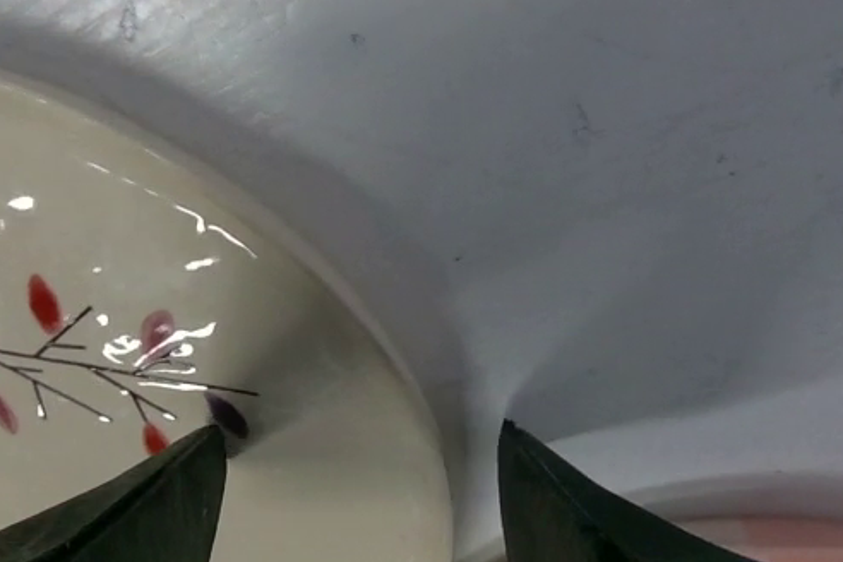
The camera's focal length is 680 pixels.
(1) How far forward, along the gripper's axis, is the cream plate @ (50, 293) from the tips of the jaws in millimeters? A rough figure will do.
Solution: approximately 16 mm
(2) Could you tell me how far to the left or right the cream plate @ (50, 293) is from the fingers in millimeters? A rough figure will do.
Solution: left: 63 mm
